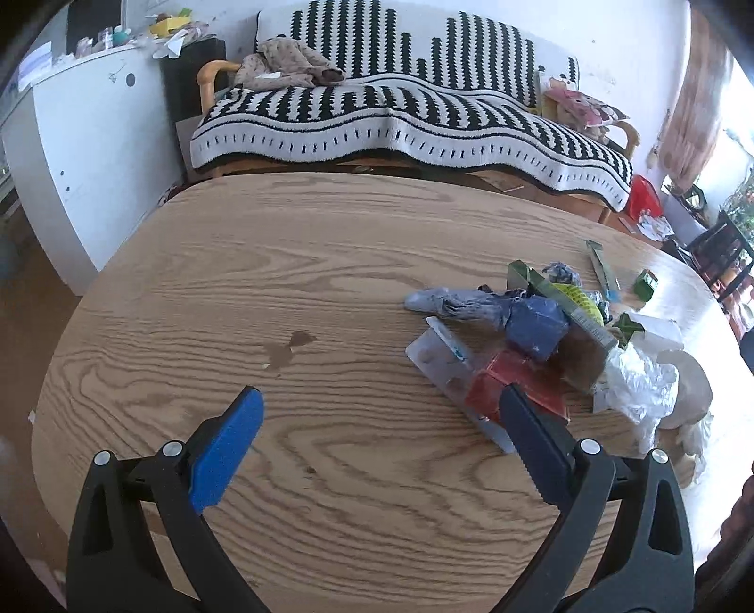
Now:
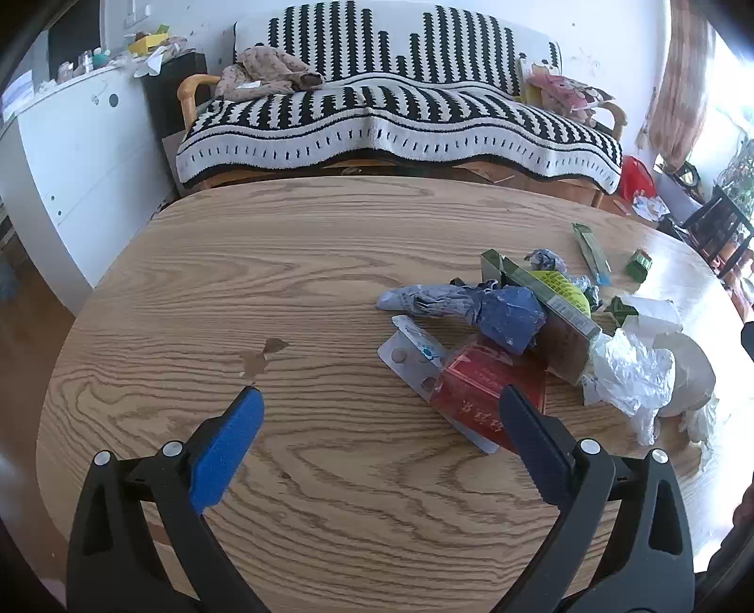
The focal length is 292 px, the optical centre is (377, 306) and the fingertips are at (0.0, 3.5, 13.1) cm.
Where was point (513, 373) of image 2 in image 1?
[536, 378]
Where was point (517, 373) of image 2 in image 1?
[540, 378]
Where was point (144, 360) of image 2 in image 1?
[157, 346]
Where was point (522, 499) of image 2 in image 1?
[535, 497]
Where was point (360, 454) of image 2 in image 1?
[385, 450]
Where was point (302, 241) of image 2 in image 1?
[326, 236]
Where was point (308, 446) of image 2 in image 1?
[333, 441]
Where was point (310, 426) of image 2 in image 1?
[335, 422]
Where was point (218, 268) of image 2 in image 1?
[238, 257]
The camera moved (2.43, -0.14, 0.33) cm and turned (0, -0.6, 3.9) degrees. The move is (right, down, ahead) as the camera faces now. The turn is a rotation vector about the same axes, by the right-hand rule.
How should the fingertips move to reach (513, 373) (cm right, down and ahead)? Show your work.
Same point in image 1: (536, 378)
Lens distortion: too large to triangulate
Estimated depth ≈ 14.9 cm
Right of the camera ≈ 7.7 cm
Down from the camera ≈ 3.8 cm
From the fingertips = (right, down, depth) - fingertips = (7.7, 3.8, 14.9) - (0.0, 3.5, 13.1) = (7.7, 0.3, 1.8) cm
Would closing now pinch that exact spot? no
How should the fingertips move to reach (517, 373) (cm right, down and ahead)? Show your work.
Same point in image 1: (540, 378)
Lens distortion: too large to triangulate
Estimated depth ≈ 15.1 cm
Right of the camera ≈ 8.1 cm
Down from the camera ≈ 3.8 cm
From the fingertips = (right, down, depth) - fingertips = (8.1, 3.8, 15.1) - (0.0, 3.5, 13.1) = (8.1, 0.3, 2.0) cm
Would closing now pinch that exact spot? no
